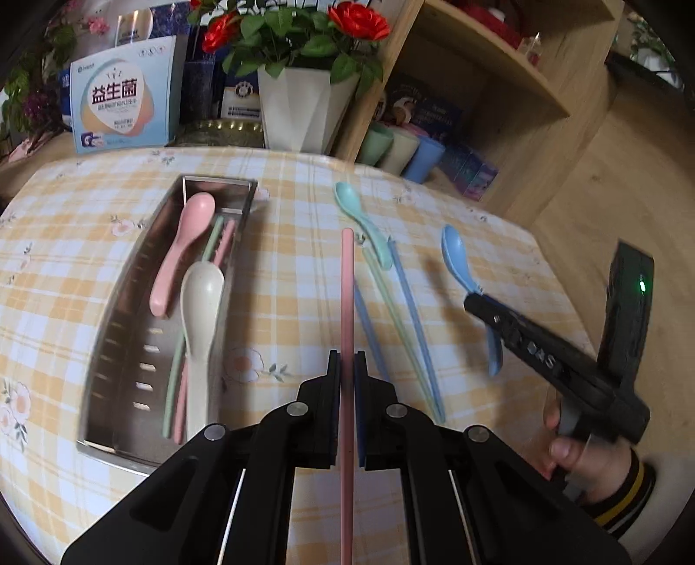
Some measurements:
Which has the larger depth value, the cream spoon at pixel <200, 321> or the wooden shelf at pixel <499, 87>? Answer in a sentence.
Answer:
The wooden shelf sits farther back.
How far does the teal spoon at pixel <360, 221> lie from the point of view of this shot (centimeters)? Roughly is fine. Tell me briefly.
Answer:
Maybe 33 cm.
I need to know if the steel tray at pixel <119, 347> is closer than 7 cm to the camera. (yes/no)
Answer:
no
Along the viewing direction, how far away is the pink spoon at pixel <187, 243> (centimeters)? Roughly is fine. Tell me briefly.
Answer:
Somewhere near 22 cm.
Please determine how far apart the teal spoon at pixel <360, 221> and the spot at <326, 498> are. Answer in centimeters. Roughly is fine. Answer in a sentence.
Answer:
I'd say 30 cm.
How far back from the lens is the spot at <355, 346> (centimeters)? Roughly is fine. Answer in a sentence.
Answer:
It's roughly 23 cm from the lens.
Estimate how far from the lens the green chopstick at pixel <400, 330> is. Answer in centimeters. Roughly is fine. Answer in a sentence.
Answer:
I'd estimate 26 cm.
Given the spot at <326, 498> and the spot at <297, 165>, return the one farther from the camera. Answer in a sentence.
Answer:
My answer is the spot at <297, 165>.
